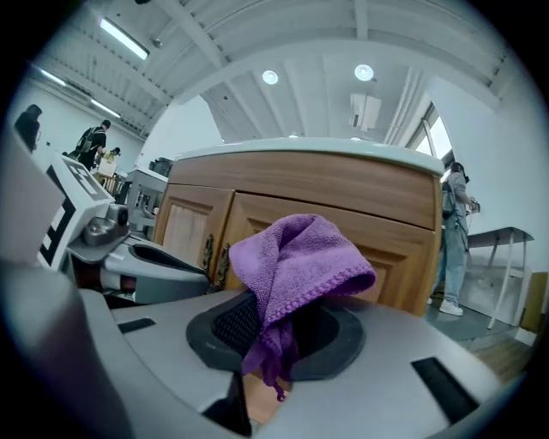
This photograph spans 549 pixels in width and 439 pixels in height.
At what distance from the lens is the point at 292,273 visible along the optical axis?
83 millimetres

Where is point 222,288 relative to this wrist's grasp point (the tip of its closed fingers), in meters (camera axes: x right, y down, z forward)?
(-0.076, 0.050, 0.069)

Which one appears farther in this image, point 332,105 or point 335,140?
point 332,105

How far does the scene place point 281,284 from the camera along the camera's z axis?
8.1 centimetres

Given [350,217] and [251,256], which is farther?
[350,217]

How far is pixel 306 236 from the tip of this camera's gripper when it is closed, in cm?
5.1

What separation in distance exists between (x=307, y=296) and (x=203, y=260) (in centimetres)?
19.1

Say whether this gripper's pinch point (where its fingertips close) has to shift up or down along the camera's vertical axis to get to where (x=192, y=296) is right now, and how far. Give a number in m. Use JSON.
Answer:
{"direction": "down", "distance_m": 0.024}

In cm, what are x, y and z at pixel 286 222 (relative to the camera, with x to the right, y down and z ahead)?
(0.8, 0.1, 11.5)

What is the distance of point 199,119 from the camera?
2.766 metres

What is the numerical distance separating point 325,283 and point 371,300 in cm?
11.2

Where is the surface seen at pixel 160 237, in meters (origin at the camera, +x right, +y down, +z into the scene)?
(-0.312, 0.043, 0.279)

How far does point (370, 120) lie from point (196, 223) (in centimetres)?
596.0

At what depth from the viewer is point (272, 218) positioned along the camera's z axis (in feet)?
0.549

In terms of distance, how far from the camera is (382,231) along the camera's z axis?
119mm

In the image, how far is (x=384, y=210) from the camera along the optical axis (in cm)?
12.2

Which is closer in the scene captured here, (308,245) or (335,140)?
(308,245)

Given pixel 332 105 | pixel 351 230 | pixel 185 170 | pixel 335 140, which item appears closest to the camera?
pixel 351 230

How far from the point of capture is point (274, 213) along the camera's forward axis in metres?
0.168

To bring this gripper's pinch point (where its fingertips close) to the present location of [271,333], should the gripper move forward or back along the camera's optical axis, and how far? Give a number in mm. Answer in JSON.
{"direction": "back", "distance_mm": 29}

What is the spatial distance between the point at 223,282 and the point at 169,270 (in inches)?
3.76

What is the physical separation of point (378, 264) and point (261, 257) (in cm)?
12.7

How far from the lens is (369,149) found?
13.2 centimetres

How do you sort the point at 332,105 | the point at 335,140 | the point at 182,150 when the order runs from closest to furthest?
the point at 335,140, the point at 182,150, the point at 332,105

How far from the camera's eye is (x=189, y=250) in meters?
0.227

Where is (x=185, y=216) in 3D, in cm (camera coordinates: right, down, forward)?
(-20.0, -1.0, 25.1)

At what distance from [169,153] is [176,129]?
0.617 metres
